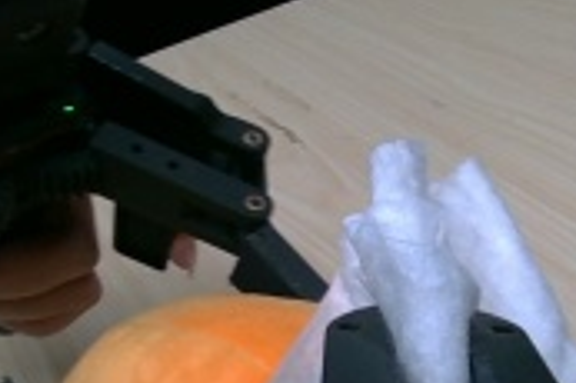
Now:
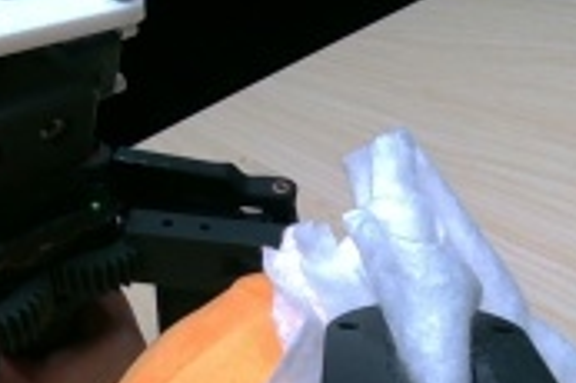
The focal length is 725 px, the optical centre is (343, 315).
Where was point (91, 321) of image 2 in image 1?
moved
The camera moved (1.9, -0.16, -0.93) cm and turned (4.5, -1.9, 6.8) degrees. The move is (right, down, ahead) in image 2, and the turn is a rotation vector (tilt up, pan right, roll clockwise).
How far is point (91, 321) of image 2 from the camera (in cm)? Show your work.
In image 1: it moved, so can't triangulate
Depth by eye ~ 21.8 cm
